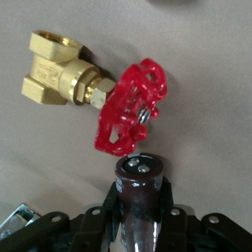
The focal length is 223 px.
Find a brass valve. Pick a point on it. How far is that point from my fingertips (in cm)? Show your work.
Where the fingertips would meet: at (141, 203), depth: about 16.4 cm
Brass valve: at (55, 68), depth: about 11.1 cm
Ahead = object depth - fingertip depth = 11.1 - 16.4 = -5.3 cm
Right of the fingertips: about -3.9 cm
Down from the fingertips: about -8.8 cm
Straight-line distance = sqrt(ahead^2 + right^2 + down^2) = sqrt((-5.3)^2 + (-3.9)^2 + (-8.8)^2) = 11.0 cm
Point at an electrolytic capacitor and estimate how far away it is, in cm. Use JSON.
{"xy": [139, 177], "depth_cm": 12.9}
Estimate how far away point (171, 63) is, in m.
0.128
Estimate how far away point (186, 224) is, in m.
0.109
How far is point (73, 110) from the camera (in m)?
0.144
